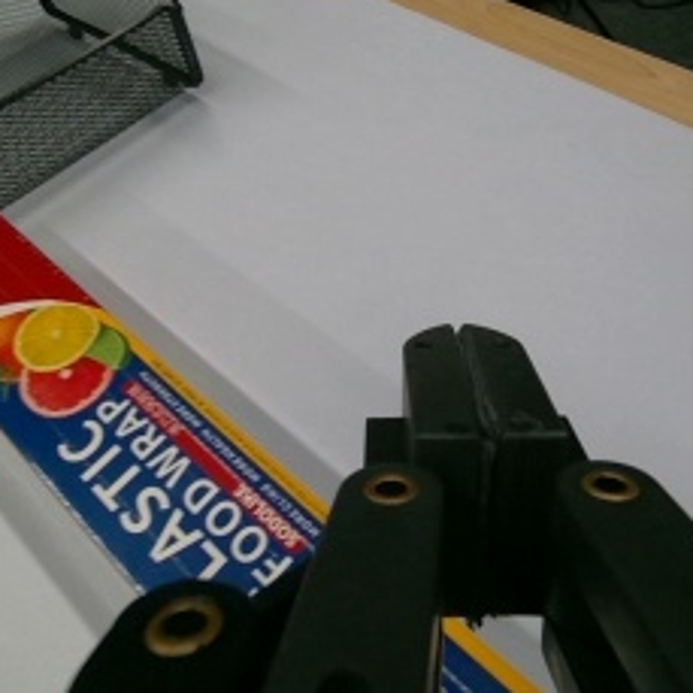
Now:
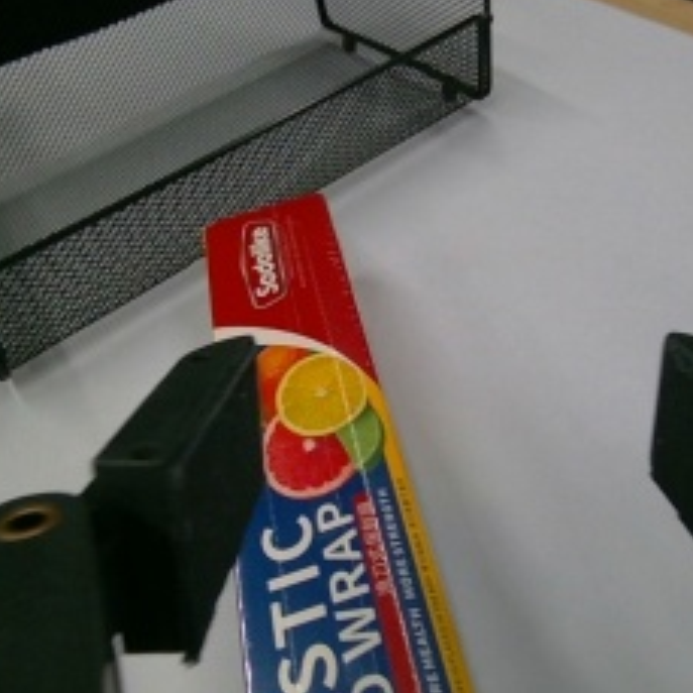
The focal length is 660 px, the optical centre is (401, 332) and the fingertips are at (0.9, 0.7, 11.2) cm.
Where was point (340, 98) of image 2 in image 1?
[44, 90]
